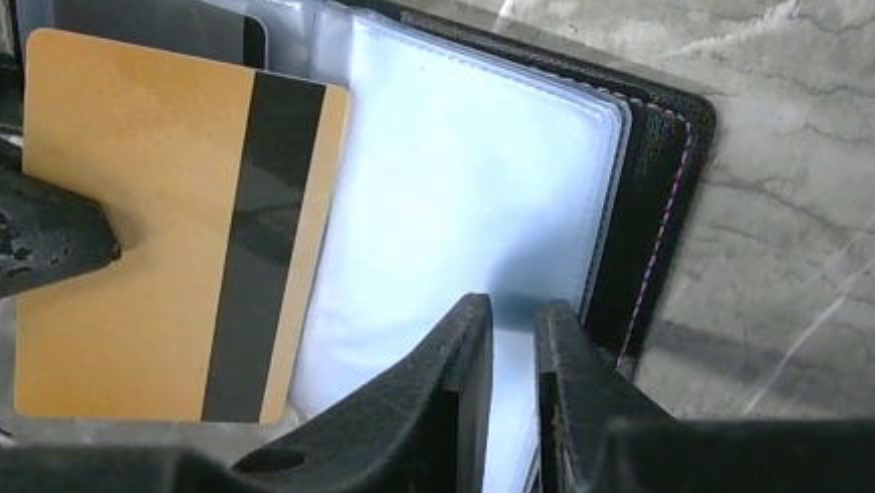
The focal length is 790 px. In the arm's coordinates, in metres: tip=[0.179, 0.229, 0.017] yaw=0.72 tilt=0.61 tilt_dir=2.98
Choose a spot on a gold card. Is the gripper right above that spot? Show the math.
Gold card: at (204, 157)
Spot straight below the gripper: (532, 301)
Error right in the picture ~ -0.061 m
Error up in the picture ~ 0.026 m
Picture right, in the arm's axes = (cos(yaw), sin(yaw)) = (cos(0.72), sin(0.72)) = (0.752, 0.659)
Picture up, in the arm's axes = (-sin(yaw), cos(yaw)) = (-0.659, 0.752)
Move = error right * picture right + error up * picture up = -0.061 * (0.752, 0.659) + 0.026 * (-0.659, 0.752) = (-0.063, -0.021) m
New position = tip + move = (0.179, 0.229) + (-0.063, -0.021) = (0.116, 0.208) m
Length of the move = sqrt((-0.063)**2 + (-0.021)**2) = 0.066 m
Lined up (within 0.02 m)? 0.066 >= 0.02, so no
